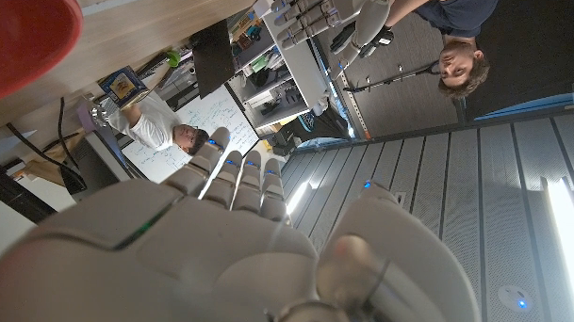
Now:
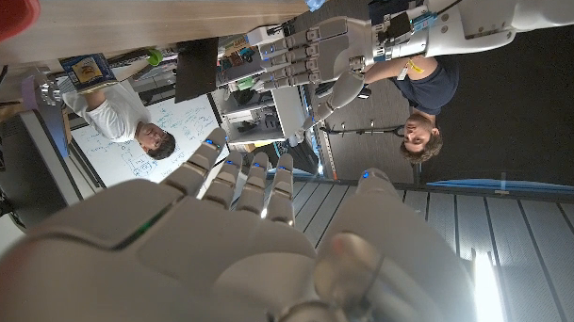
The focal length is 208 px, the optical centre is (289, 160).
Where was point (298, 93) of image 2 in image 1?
[313, 58]
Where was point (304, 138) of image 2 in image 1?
[329, 104]
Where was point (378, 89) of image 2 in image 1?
[401, 28]
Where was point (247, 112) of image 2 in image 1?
[266, 93]
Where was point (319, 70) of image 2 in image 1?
[337, 9]
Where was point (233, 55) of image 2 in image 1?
[241, 38]
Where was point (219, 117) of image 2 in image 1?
[241, 105]
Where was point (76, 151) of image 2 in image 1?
[131, 167]
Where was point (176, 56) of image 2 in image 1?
[191, 52]
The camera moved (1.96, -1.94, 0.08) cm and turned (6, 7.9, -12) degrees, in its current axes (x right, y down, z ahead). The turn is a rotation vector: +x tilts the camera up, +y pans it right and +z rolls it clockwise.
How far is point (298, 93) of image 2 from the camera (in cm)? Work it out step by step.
Same point in image 1: (313, 58)
Lens distortion: small, but non-square pixels can throw off triangulation
Depth by eye ≈ 178.7 cm
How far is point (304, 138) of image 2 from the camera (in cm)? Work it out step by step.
Same point in image 1: (329, 104)
Lens distortion: small
Corrected for the turn = (329, 104) rotated by (-6, -7.9, 12) degrees = (308, 134)
Shift in x = 308 - 304 = 4 px, too small to triangulate
Depth by eye ≈ 192.5 cm
